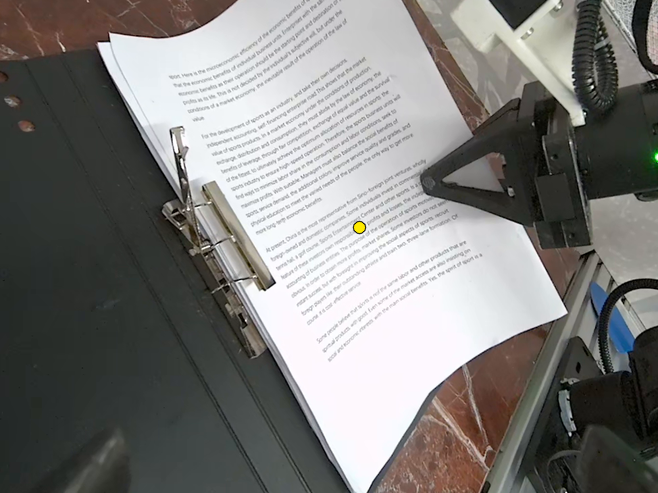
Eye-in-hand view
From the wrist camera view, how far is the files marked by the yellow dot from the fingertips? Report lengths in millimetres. 248mm
